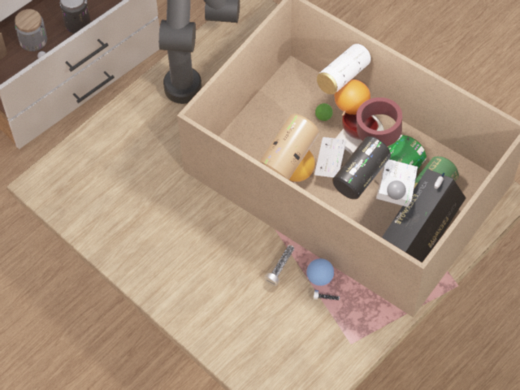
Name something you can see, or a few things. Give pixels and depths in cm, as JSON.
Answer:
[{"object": "jar", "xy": [290, 145], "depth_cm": 270.7}, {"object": "box", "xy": [425, 215], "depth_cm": 264.7}]

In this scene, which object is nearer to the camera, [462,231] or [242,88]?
[462,231]

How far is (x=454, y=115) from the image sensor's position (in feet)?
9.11

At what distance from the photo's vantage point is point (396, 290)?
103.83 inches

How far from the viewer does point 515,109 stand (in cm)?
386.5

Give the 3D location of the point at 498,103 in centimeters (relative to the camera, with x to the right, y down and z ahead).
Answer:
(71.0, -27.2, 387.6)

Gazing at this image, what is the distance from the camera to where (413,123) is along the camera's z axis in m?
2.90

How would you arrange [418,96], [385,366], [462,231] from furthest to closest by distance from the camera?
1. [385,366]
2. [418,96]
3. [462,231]

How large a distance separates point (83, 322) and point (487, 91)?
4.536ft

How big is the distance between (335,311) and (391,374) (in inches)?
32.04

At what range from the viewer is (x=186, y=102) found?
9.669 ft

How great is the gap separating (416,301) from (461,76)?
4.783 feet

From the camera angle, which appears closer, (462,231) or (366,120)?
(462,231)

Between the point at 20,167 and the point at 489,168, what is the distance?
1520 mm

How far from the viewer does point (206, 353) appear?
2.65 m

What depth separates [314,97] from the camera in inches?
116.34

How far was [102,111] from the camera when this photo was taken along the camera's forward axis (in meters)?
2.94

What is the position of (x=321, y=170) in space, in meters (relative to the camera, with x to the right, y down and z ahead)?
(0.132, -0.053, 2.805)
